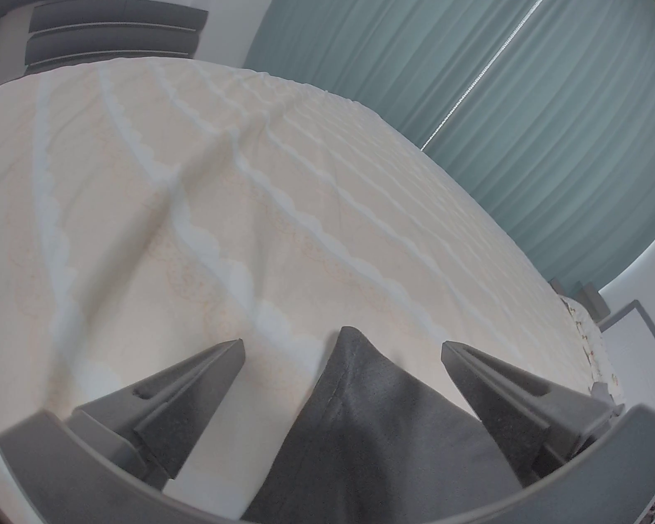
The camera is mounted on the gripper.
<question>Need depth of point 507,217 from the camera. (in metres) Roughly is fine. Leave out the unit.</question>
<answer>1.08</answer>
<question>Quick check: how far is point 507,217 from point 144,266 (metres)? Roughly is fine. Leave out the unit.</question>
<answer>1.60</answer>
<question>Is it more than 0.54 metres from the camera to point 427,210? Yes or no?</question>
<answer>No</answer>
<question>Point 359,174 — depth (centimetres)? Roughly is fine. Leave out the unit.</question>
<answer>27</answer>
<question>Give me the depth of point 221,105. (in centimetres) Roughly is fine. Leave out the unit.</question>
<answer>20</answer>
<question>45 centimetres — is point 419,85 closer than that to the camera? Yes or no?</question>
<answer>No</answer>
